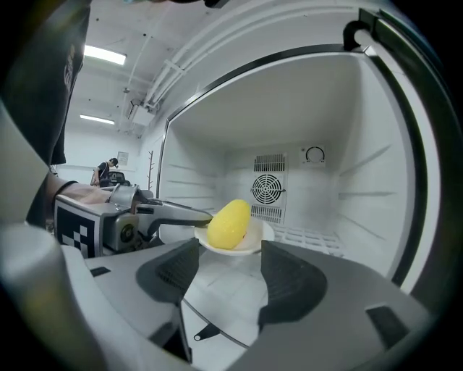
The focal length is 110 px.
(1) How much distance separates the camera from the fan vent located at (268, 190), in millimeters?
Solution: 284 millimeters
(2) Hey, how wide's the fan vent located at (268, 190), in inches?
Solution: 3.1 inches
